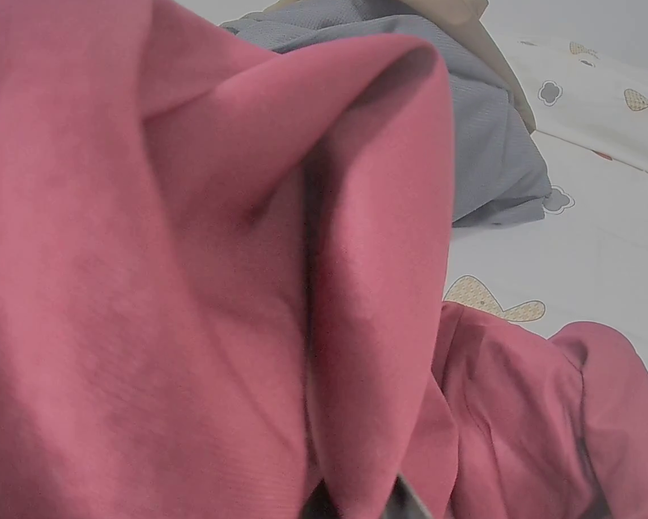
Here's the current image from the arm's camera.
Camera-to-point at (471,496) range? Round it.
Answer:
0.10 meters
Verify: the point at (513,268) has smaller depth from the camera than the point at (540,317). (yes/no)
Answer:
no
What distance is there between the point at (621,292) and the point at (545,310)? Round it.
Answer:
0.09 meters
